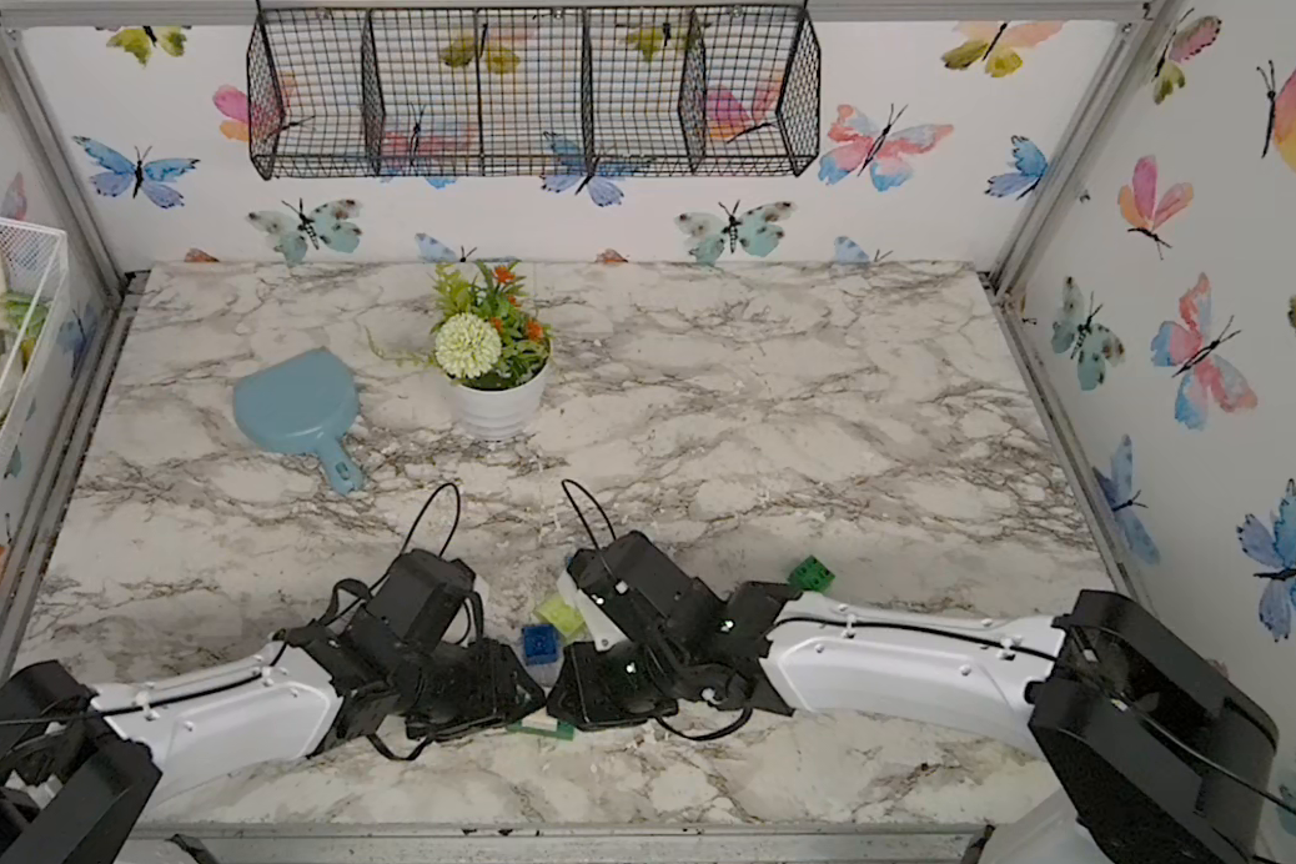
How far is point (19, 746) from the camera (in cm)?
45.4
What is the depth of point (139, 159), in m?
1.129
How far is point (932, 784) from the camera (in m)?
0.843
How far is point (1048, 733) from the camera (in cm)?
44.8
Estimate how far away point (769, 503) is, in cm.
102.7
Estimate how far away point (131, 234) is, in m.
1.219
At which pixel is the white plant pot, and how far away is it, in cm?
(492, 413), 103.4 cm
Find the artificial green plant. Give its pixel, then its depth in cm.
(483, 335), 93.3 cm
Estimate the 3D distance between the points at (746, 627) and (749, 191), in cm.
68.8
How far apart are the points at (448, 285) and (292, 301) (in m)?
0.310
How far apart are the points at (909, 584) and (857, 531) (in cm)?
7.3
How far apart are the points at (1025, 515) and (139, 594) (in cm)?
93.8
